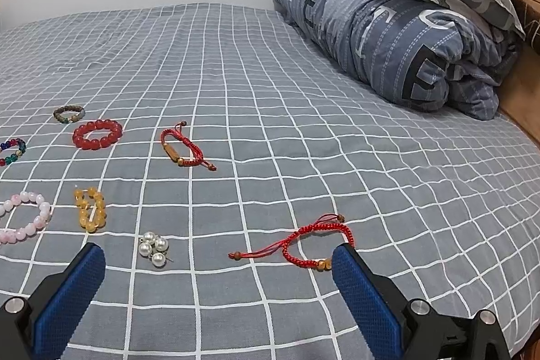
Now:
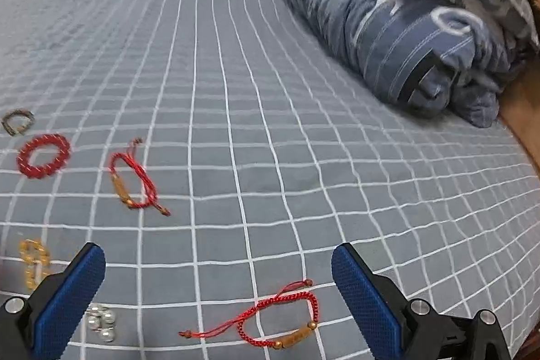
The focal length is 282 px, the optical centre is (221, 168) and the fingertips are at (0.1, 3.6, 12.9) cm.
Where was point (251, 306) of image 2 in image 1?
[293, 234]
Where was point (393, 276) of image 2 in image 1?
[415, 216]
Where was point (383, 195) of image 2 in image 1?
[396, 160]
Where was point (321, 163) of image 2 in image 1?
[340, 137]
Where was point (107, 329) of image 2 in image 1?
[160, 254]
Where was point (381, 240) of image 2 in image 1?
[399, 189]
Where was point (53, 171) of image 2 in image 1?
[107, 144]
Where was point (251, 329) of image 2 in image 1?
[295, 253]
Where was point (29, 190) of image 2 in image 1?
[85, 156]
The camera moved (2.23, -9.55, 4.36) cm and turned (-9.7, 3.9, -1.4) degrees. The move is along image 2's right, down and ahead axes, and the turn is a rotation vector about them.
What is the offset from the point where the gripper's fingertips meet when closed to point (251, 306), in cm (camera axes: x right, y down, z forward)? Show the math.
Match in image 1: (293, 234)
Lens distortion: too large to triangulate
Depth ≈ 21.3 cm
Right of the camera ≈ 2.5 cm
Down from the camera ≈ 11.4 cm
From the fingertips = (right, down, depth) − fingertips = (2.5, 11.4, 21.3) − (0.1, 3.6, 12.9) = (2.4, 7.8, 8.4) cm
Between the fingers? no
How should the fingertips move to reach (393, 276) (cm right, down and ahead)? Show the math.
Match in image 1: (415, 216)
Lens distortion: too large to triangulate
Depth ≈ 23.0 cm
Right of the camera ≈ 17.3 cm
Down from the camera ≈ 10.8 cm
From the fingertips = (right, down, depth) − fingertips = (17.3, 10.8, 23.0) − (0.1, 3.6, 12.9) = (17.2, 7.2, 10.1) cm
Between the fingers? no
